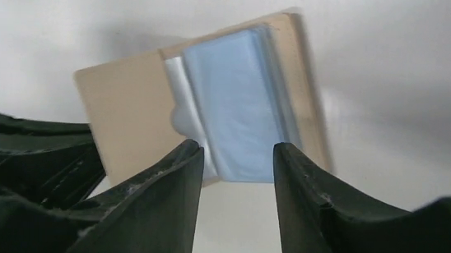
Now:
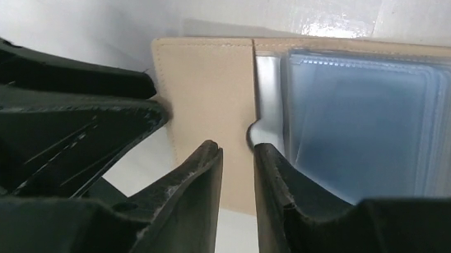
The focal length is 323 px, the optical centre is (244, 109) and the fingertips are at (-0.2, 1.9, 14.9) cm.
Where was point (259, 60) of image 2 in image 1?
[167, 62]
